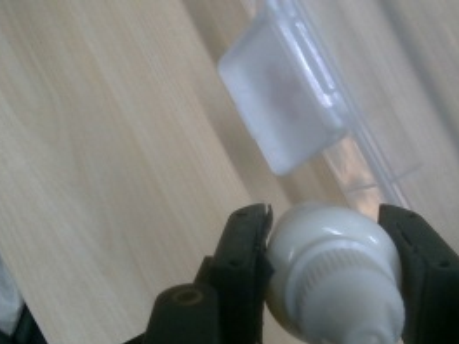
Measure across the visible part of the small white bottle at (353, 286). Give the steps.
Real size ~ 2.8 cm
Edges: (270, 286), (400, 286)
Size in pixels = 400 - 270 = 130 px
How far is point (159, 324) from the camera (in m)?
0.062
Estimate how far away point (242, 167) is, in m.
0.251
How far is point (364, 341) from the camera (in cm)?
6.4
